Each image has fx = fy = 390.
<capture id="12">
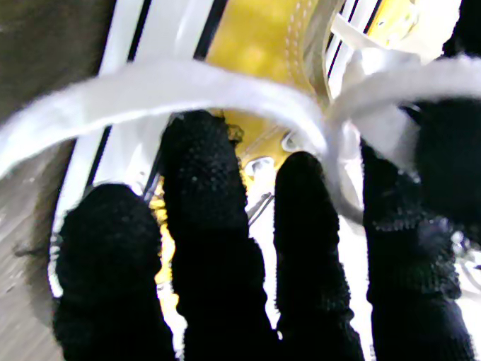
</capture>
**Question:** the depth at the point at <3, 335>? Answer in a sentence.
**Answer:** The camera is separated from the point at <3, 335> by 17.8 cm.

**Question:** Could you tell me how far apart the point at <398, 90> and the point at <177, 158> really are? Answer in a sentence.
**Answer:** The point at <398, 90> and the point at <177, 158> are 5.5 cm apart.

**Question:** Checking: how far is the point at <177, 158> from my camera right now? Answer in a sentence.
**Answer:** Looking through the camera, the point at <177, 158> is about 9.9 cm away.

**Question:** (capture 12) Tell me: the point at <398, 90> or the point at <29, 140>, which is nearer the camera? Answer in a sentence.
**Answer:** When the point at <398, 90> and the point at <29, 140> are compared by distance to the camera, the closer is the point at <398, 90>.

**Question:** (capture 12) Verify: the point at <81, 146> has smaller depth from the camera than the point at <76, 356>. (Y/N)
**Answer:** N

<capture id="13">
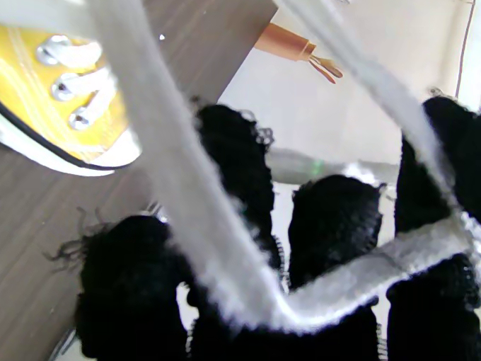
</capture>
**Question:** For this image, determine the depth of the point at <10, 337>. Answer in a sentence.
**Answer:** The point at <10, 337> is at a depth of 30.0 cm.

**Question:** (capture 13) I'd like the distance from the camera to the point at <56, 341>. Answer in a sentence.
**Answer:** The image puts the point at <56, 341> at a depth of 38.7 cm.

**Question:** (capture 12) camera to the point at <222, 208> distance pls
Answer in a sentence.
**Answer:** The point at <222, 208> is at a depth of 9.9 cm.

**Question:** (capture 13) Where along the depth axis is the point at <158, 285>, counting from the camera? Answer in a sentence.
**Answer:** The z-distance from the camera to the point at <158, 285> is 8.9 cm.

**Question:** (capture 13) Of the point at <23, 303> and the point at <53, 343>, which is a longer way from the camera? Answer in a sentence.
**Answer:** Of the point at <23, 303> and the point at <53, 343>, the one with the larger depth is the point at <53, 343>.

